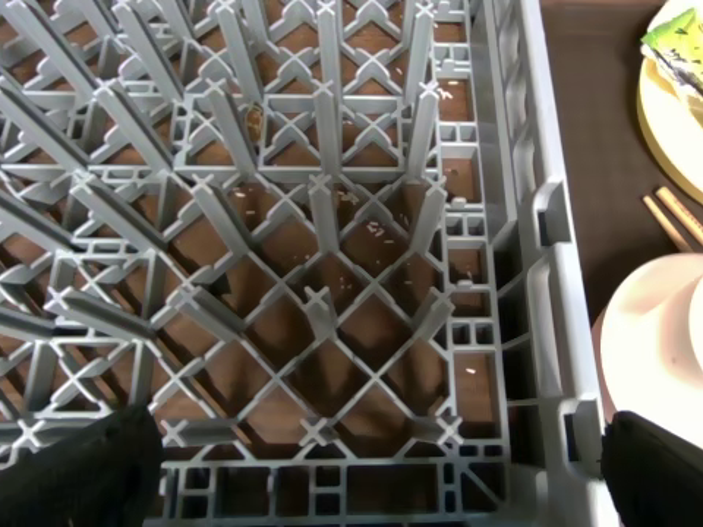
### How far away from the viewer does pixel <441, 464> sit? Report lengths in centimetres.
around 24.7 cm

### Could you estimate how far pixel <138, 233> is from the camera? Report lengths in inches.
around 10.3 in

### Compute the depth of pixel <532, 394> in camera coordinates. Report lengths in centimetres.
around 22.9 cm

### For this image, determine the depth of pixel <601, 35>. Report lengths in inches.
around 13.9 in

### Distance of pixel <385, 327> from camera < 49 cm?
yes

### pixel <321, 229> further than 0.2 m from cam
yes

